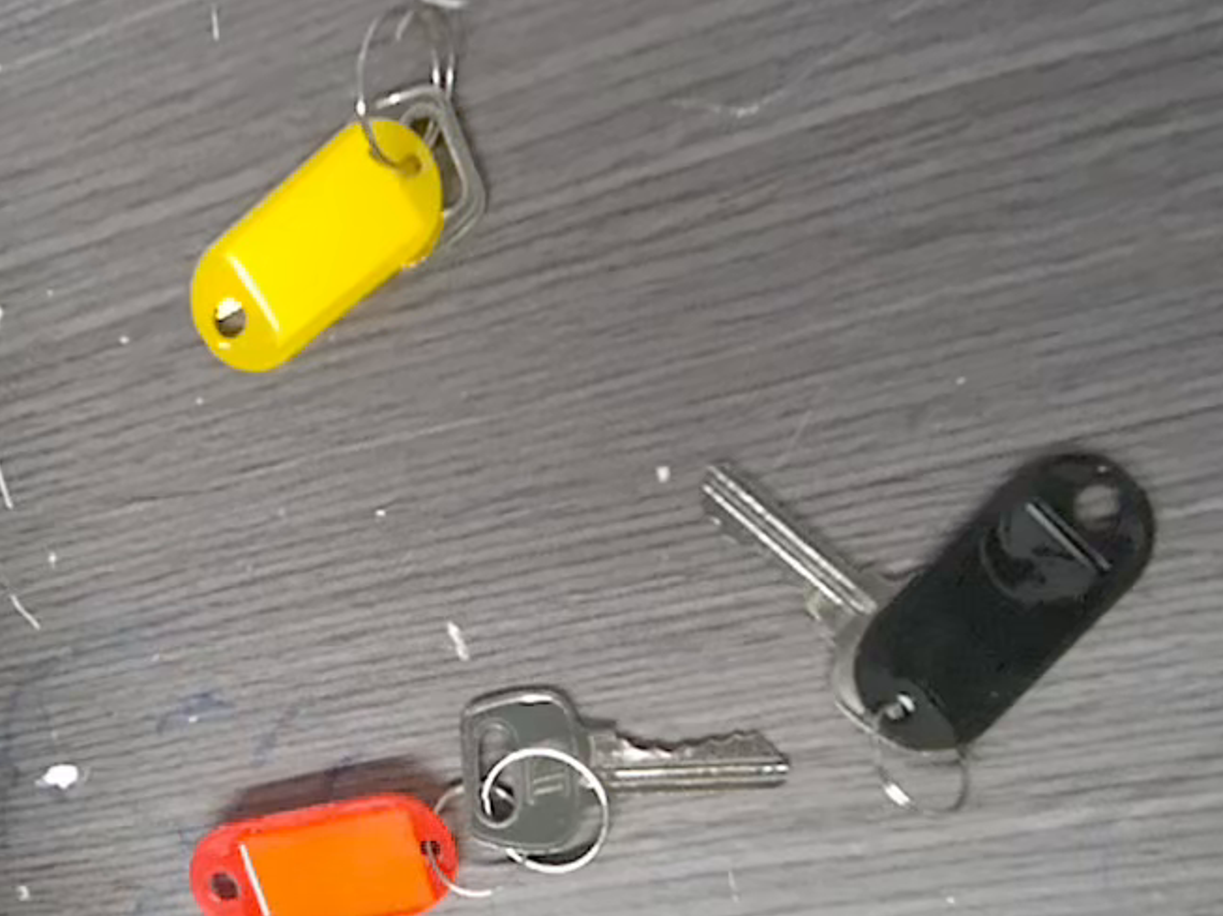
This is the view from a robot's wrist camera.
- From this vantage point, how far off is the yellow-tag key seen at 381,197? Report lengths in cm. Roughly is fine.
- Depth: 21 cm.
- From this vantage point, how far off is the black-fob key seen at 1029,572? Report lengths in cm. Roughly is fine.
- Depth: 19 cm.
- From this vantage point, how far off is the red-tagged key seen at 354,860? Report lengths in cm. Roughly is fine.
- Depth: 22 cm.
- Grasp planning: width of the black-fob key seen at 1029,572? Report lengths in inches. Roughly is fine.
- Something like 1 in.
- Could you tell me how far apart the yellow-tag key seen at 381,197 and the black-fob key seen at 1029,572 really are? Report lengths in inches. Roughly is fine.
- 5 in
